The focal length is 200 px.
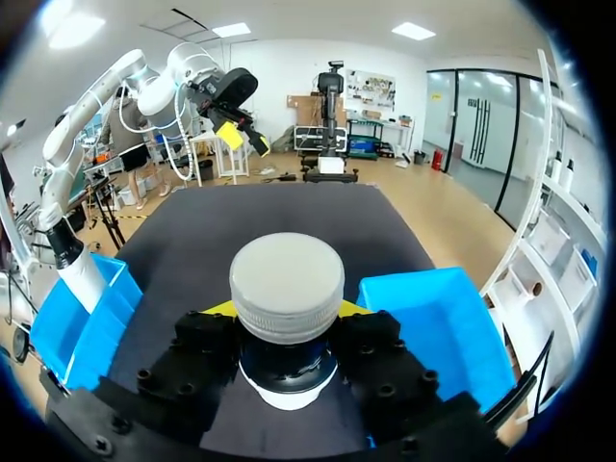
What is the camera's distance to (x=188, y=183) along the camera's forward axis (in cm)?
253.4

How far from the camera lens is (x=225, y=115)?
1.059ft

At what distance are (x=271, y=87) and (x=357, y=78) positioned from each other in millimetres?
1760

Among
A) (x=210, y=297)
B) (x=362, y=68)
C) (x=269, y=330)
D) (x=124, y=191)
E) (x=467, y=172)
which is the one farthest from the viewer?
(x=362, y=68)

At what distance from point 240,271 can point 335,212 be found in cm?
43.4

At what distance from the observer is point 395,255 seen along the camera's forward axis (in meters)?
0.36

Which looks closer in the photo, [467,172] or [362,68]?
[467,172]

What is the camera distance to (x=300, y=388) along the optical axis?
7.7cm

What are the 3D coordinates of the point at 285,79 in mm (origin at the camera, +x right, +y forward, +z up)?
(-235, 3271, 2892)

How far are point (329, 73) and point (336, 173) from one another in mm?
1248

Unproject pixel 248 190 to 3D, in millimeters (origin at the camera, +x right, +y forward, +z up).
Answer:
(-145, 594, 106)

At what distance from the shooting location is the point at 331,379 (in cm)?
18.1

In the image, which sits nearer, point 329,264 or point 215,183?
point 329,264

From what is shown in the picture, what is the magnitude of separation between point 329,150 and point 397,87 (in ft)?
9.30

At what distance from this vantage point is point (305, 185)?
617 millimetres

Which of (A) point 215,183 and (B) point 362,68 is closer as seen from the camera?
(A) point 215,183

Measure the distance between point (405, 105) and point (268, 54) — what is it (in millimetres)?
3113

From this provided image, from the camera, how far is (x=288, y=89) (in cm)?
338.1

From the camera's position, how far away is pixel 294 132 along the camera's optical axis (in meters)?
3.37

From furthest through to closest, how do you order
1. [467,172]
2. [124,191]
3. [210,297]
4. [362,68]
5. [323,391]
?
1. [362,68]
2. [467,172]
3. [124,191]
4. [210,297]
5. [323,391]

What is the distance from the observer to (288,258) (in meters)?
0.08

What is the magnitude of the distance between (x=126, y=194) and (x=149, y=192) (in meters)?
0.46

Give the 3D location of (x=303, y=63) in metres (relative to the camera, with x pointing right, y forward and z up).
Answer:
(0.126, 3.075, 3.210)
